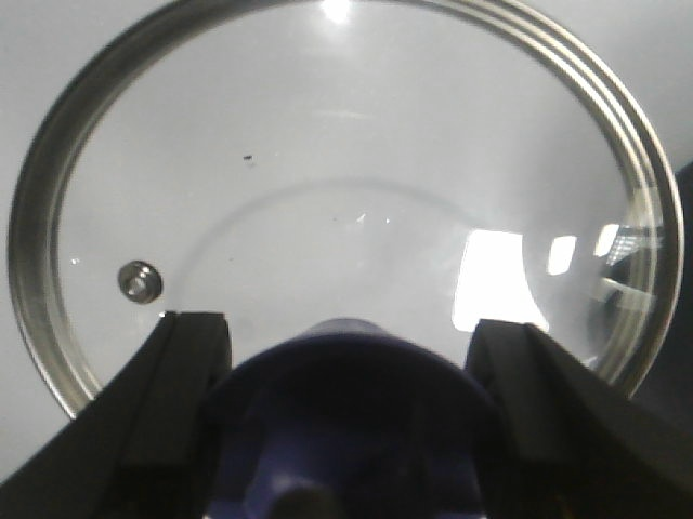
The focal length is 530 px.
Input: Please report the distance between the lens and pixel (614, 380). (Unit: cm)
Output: 21.7 cm
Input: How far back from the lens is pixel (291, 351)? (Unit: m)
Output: 0.089 m
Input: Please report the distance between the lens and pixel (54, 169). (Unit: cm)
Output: 18.9 cm
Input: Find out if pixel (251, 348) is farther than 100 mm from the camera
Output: yes
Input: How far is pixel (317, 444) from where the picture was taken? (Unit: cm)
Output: 9.5 cm
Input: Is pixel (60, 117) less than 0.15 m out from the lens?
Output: no
